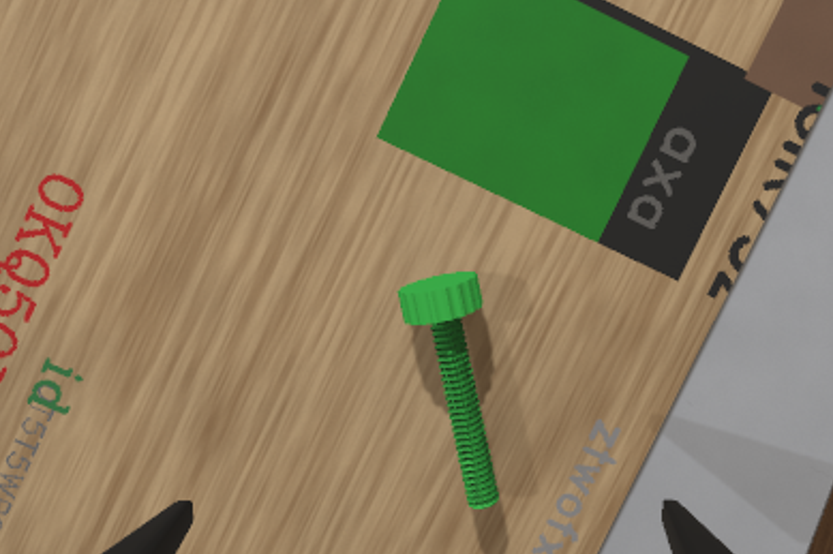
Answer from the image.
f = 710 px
Robot self-check: advance 5 cm in gripper direction; still short of the bolt? (Y/N) Answer: Y.
How far to the side of the end effector does the spot at [643, 478] lie? Reply in plain English. Answer: 5.9 cm to the right, more or less.
If you want to line up with the spot at [553, 364], is it a left or a right move? Reply in plain English. Answer: Going by the photo, right.
Forward distance along the approach axis, fingertips to the spot at [789, 298]? Reply in plain English. Answer: Approximately 11.0 cm.
